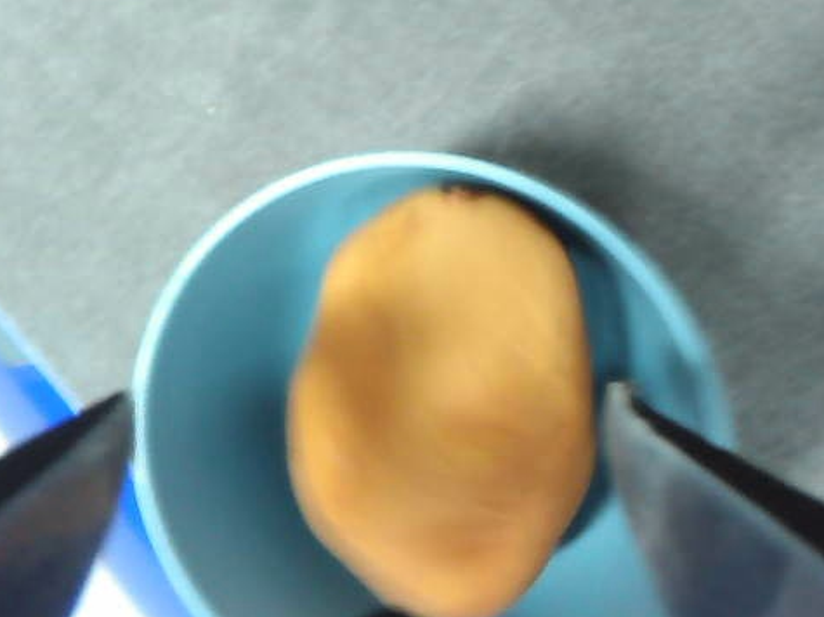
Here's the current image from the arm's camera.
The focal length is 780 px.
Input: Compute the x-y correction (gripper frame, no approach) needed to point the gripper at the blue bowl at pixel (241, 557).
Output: 1.3 inches to the left; 2.4 inches down.
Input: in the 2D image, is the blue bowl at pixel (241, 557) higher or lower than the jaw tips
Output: Lower.
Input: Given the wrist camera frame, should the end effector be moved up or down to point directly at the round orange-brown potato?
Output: Down.
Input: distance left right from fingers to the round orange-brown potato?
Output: 0.5 inches to the right.
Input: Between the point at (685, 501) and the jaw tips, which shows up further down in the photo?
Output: The point at (685, 501).
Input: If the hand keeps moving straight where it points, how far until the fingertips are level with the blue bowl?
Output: 1.3 inches.
